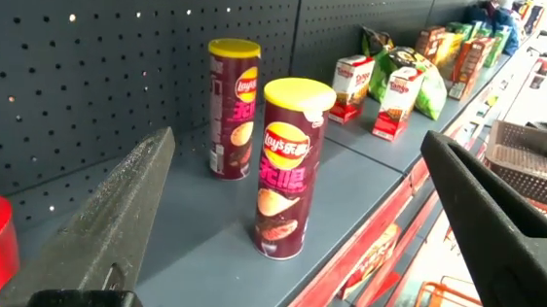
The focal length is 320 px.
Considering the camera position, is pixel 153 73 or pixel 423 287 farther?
pixel 423 287

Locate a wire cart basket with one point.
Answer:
[536, 163]

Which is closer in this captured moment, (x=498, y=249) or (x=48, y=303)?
(x=48, y=303)

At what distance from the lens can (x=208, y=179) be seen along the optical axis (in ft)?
1.720

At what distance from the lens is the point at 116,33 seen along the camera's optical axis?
417 mm

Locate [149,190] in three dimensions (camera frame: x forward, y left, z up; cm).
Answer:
(10.0, 3.9, -1.2)

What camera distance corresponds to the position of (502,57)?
1632 mm

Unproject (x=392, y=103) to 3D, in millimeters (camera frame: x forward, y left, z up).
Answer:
(712, -267, 112)

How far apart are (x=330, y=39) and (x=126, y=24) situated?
0.530m

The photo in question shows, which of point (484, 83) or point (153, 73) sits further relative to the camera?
point (484, 83)

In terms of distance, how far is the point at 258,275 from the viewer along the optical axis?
0.377m

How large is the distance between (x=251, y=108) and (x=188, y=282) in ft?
0.918

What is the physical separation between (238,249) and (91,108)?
274 mm

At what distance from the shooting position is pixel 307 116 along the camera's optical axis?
31.9cm

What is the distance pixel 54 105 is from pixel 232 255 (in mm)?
291

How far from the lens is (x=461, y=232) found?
0.334ft

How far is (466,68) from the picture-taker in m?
0.964

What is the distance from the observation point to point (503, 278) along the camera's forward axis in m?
0.083
